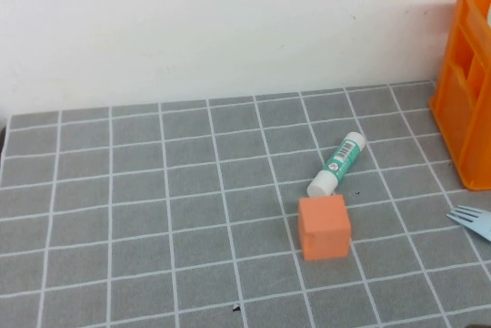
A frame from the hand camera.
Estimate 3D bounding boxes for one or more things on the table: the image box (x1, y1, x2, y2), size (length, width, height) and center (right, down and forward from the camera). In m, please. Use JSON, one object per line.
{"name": "orange block", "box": [298, 195, 351, 261], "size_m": [0.039, 0.036, 0.038], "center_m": [0.063, 0.054, 0.441]}

